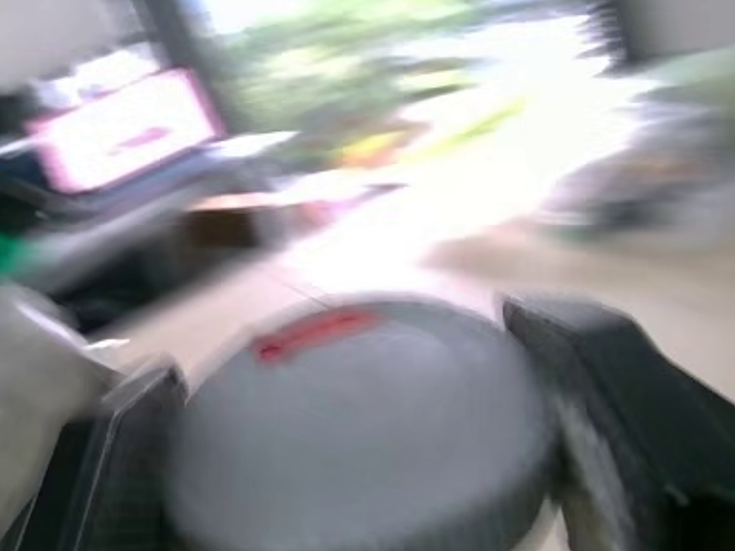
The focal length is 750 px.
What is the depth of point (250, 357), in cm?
10.4
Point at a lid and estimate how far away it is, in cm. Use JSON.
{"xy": [362, 447], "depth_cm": 8.3}
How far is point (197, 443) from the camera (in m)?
0.09
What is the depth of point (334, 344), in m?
0.10
